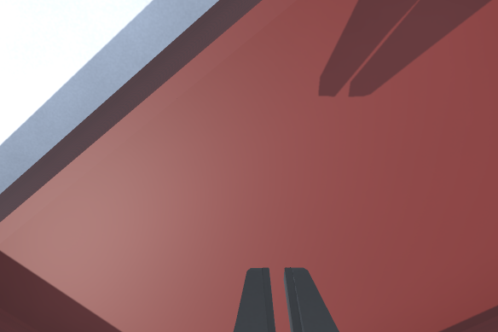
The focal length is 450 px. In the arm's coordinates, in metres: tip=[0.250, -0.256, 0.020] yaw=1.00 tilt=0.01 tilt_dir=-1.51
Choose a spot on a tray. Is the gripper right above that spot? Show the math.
Tray: pixel (320, 170)
Where the gripper would land: (266, 180)
Offset right in the picture ≈ 0.017 m
Offset up in the picture ≈ 0.004 m
Picture right, in the arm's axes = (cos(yaw), sin(yaw)) = (cos(1.00), sin(1.00)) = (0.540, 0.841)
Picture up, in the arm's axes = (-sin(yaw), cos(yaw)) = (-0.841, 0.540)
Move = offset right · picture right + offset up · picture up = 0.017 · (0.540, 0.841) + 0.004 · (-0.841, 0.540) = (0.006, 0.016) m
Target = tip + move = (0.250, -0.256) + (0.006, 0.016) = (0.256, -0.240) m
Length of the move = √(0.006² + 0.016²) = 0.017 m
Lined up (within 0.02 m)? 0.017 < 0.02, so yes
